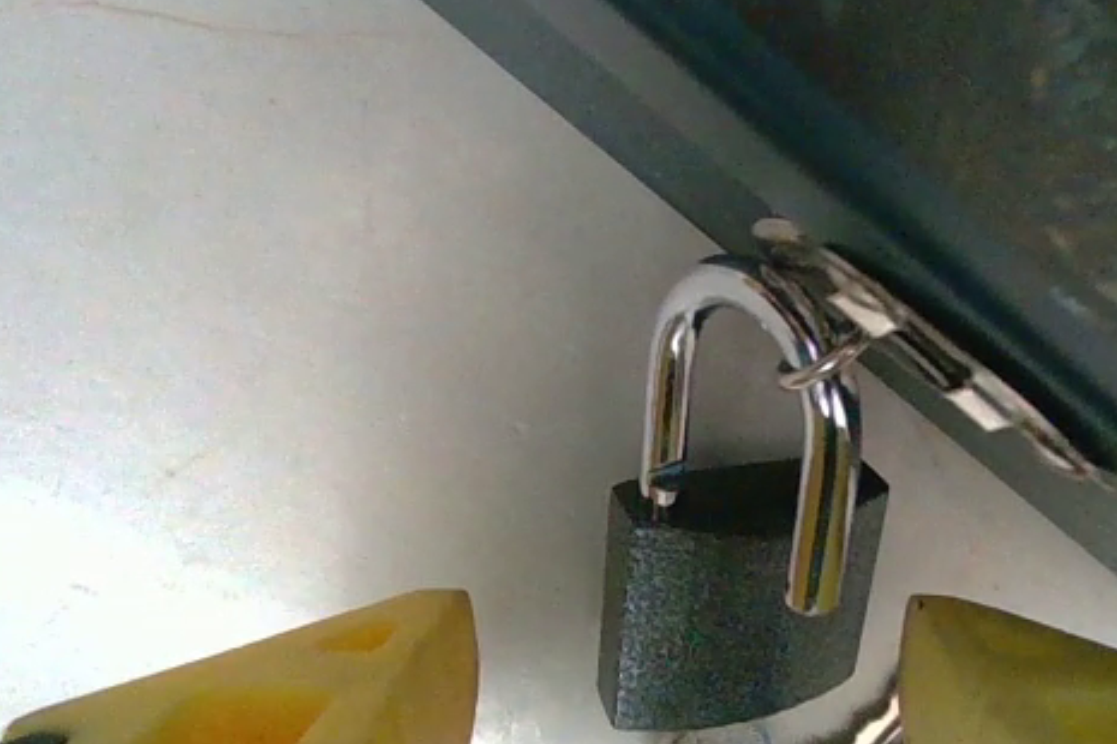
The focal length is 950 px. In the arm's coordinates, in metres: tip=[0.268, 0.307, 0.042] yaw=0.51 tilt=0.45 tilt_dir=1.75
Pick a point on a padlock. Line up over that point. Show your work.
Padlock: at (741, 567)
Spot straight below the gripper: (680, 607)
Gap right in the picture ≈ 0.007 m
Gap up in the picture ≈ 0.004 m
Picture right, in the arm's axes = (cos(yaw), sin(yaw)) = (cos(0.51), sin(0.51)) = (0.873, 0.488)
Picture up, in the arm's axes = (-sin(yaw), cos(yaw)) = (-0.488, 0.873)
Move = gap right × picture right + gap up × picture up = 0.007 × (0.873, 0.488) + 0.004 × (-0.488, 0.873) = (0.004, 0.007) m
Goal = tip + move = (0.268, 0.307) + (0.004, 0.007) = (0.272, 0.314) m
Distance to move = √(0.004² + 0.007²) = 0.008 m
Already lined up (within 0.02 m)? 0.008 < 0.02, so yes
